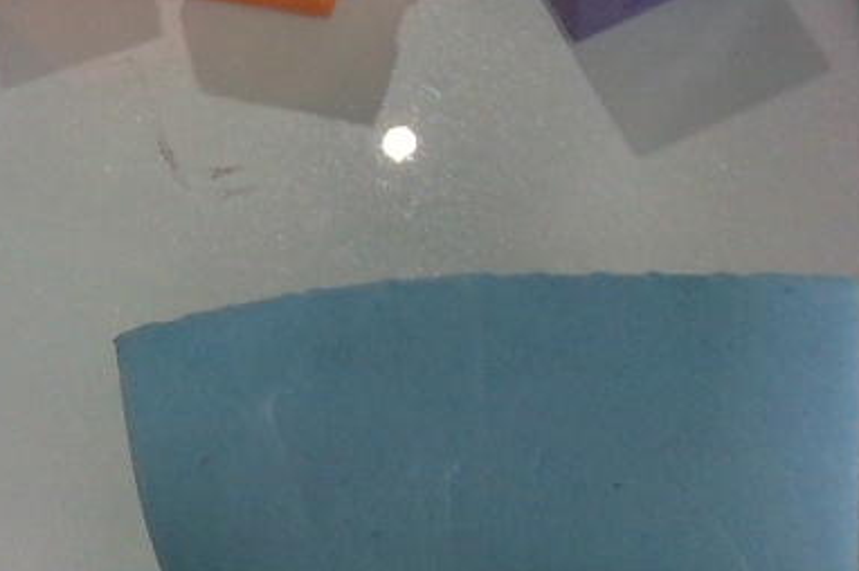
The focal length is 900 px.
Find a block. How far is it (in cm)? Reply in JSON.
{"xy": [513, 538], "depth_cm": 6.7}
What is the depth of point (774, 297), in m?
0.06
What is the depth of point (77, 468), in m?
0.27
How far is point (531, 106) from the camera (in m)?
0.27
